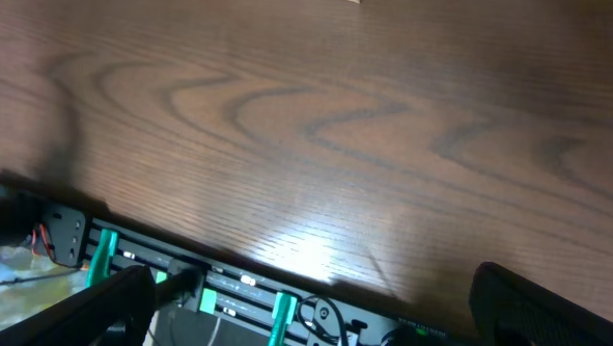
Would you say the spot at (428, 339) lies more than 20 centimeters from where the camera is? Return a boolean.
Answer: true
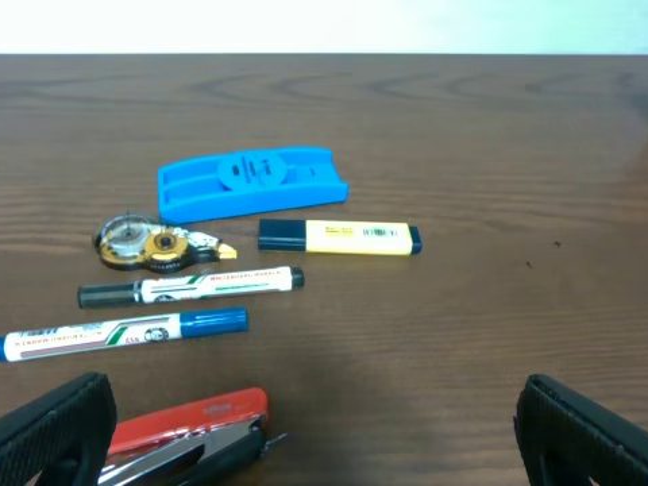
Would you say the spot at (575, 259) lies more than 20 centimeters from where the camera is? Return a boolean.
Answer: true
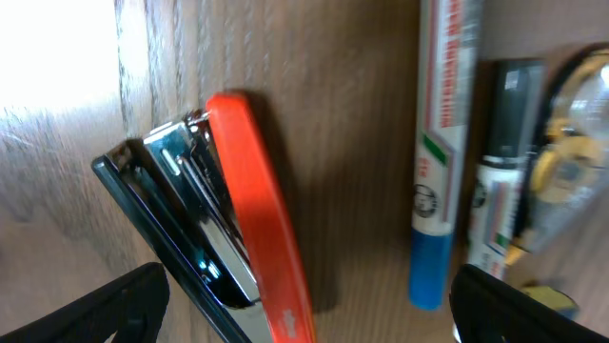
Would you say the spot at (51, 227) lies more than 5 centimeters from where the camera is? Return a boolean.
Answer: true
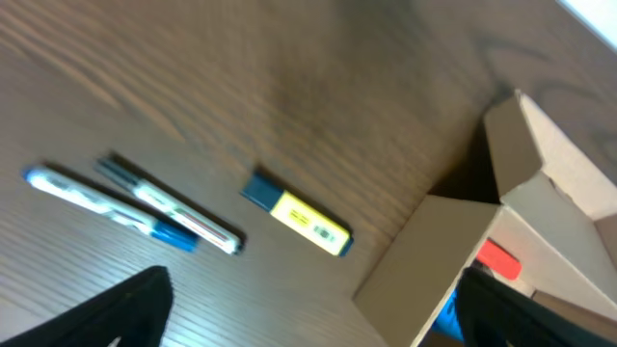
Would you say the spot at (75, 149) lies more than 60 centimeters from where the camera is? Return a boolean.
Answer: false
